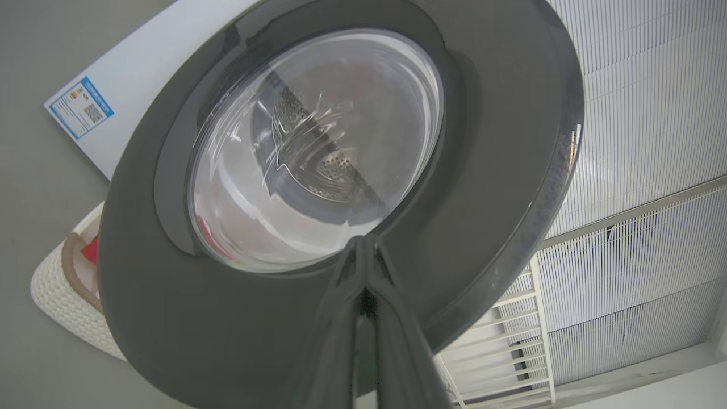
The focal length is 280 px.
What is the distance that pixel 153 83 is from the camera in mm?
439

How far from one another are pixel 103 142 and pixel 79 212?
133 millimetres

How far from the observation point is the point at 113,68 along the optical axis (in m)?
0.426

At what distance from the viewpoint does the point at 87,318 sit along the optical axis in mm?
394

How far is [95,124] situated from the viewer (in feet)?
1.536

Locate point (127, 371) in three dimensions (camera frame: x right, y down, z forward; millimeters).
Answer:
(-410, 264, 451)

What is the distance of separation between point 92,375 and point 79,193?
306 mm

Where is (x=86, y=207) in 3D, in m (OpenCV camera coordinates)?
(-0.495, -0.020, 0.464)

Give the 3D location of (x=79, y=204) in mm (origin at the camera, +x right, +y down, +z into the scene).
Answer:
(-497, -24, 454)

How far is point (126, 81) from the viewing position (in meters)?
0.436

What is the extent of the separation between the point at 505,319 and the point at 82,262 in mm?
2208

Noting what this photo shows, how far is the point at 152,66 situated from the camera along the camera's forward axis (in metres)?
0.427

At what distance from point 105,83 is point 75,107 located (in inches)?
3.28

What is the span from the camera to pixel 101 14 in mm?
542

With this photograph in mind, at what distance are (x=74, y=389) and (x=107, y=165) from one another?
0.383 m

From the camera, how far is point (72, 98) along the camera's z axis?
0.445 m

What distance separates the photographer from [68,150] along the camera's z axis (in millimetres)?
455
